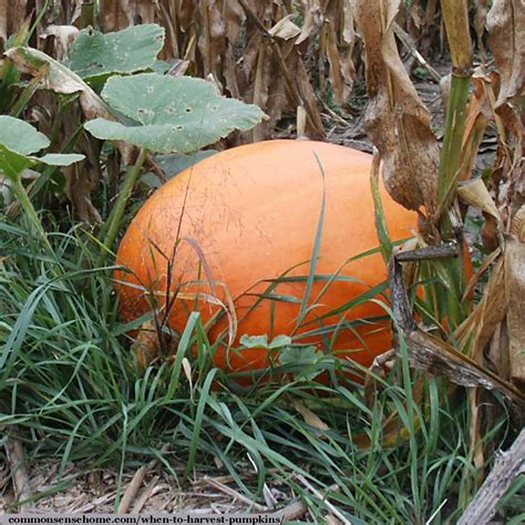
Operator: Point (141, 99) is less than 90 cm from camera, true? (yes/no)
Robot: no
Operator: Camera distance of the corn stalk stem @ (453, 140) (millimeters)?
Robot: approx. 1646 mm
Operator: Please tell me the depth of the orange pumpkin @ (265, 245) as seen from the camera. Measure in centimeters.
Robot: approx. 184.9 cm
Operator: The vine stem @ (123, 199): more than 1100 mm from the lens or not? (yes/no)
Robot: yes
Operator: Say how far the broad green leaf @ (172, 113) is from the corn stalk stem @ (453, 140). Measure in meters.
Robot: approx. 0.462 m
